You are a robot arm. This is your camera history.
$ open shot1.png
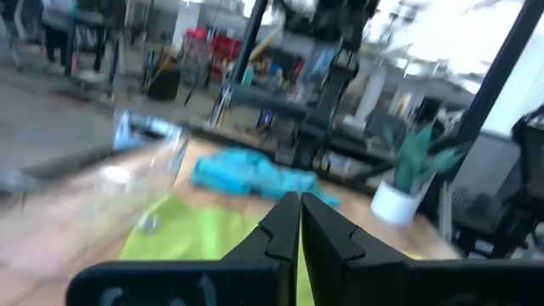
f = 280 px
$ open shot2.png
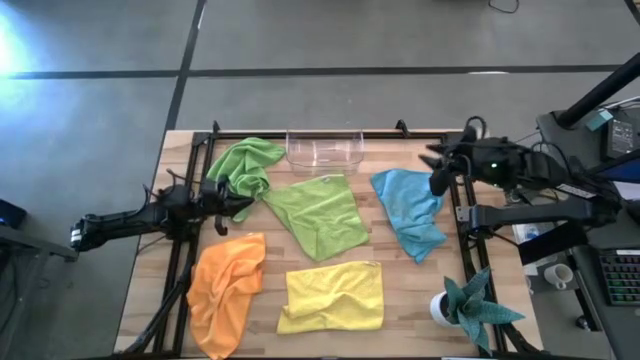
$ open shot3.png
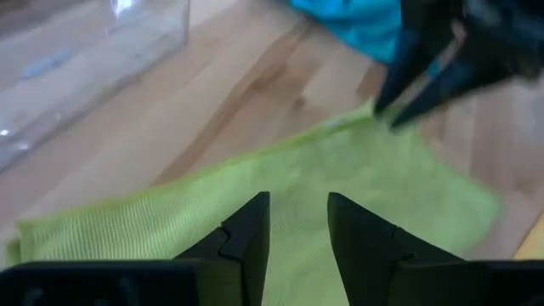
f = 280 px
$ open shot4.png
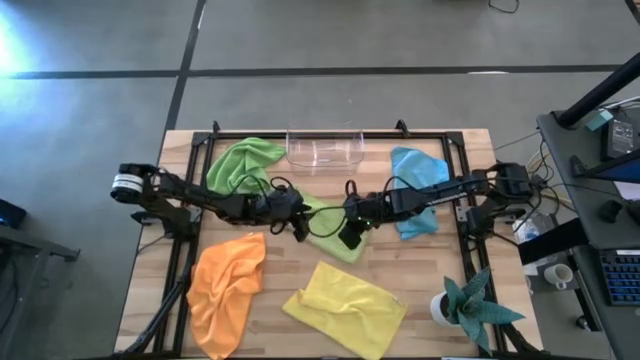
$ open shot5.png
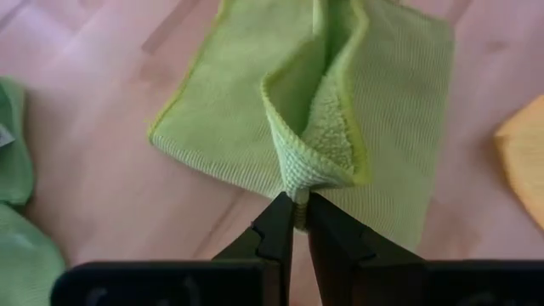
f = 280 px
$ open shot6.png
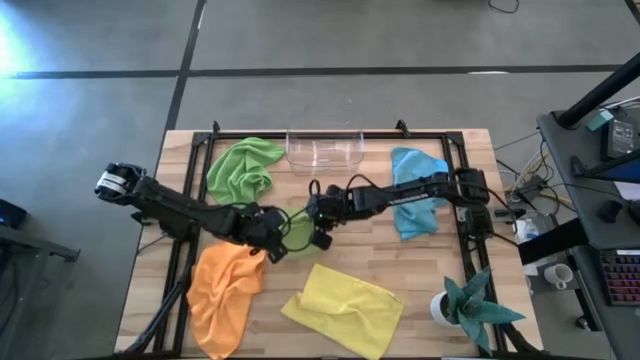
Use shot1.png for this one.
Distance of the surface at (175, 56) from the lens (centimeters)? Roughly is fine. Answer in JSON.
{"estimate_cm": 391}
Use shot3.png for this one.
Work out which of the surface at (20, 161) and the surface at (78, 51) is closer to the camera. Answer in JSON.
{"estimate": "surface at (20, 161)"}
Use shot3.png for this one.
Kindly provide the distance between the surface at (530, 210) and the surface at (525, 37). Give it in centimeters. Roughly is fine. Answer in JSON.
{"estimate_cm": 20}
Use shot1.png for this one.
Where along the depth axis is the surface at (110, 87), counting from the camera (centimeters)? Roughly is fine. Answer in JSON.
{"estimate_cm": 324}
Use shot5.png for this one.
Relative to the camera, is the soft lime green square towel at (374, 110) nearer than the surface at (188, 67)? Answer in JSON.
{"estimate": true}
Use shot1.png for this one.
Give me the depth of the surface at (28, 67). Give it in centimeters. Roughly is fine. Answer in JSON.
{"estimate_cm": 299}
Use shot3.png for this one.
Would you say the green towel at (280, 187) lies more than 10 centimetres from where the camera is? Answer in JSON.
{"estimate": true}
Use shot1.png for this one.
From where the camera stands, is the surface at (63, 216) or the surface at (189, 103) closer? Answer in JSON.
{"estimate": "surface at (63, 216)"}
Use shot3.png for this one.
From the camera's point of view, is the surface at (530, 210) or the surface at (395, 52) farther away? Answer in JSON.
{"estimate": "surface at (530, 210)"}
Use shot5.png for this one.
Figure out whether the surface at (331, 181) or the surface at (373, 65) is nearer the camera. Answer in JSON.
{"estimate": "surface at (331, 181)"}
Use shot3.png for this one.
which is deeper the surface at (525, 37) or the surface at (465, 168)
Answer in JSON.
{"estimate": "surface at (465, 168)"}
